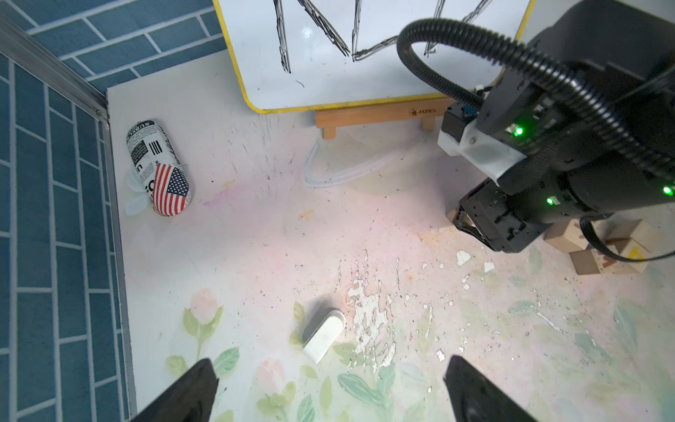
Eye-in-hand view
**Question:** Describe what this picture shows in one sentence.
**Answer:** A worn, floral-patterned tabletop holds a crumpled can, a small white object, a whiteboard with black marks and some wooden blocks, with a black robot arm reaching in from the right.

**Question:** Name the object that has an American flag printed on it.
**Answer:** A crumpled can

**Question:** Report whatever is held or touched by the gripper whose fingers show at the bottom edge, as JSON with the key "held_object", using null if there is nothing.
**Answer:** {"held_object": null}

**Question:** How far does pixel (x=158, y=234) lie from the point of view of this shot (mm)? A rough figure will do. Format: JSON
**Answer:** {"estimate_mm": 369}

